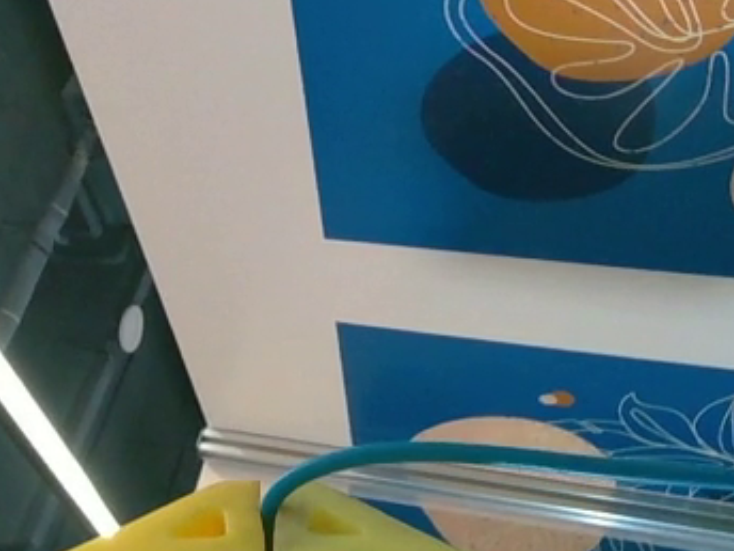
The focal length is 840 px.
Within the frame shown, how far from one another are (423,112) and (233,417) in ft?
1.816

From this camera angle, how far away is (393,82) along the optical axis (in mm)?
597

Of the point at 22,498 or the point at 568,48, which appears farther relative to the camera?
the point at 22,498

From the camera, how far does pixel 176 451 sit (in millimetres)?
4585

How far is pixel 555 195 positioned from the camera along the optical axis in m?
0.658

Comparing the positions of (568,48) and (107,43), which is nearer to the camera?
(568,48)

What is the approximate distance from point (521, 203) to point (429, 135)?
0.096 m

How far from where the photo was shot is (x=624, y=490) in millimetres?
991

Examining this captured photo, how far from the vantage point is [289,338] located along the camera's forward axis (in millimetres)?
881

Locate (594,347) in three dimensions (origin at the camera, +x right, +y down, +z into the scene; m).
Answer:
(0.203, 0.063, 0.798)

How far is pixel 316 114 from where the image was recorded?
632 millimetres

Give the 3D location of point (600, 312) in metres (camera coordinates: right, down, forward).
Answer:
(0.199, 0.031, 0.758)

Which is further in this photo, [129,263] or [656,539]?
[129,263]

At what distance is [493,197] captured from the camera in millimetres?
671

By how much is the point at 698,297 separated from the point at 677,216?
0.324 ft

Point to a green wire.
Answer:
(538, 455)

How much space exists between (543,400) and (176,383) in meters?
3.801

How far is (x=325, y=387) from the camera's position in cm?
94.1
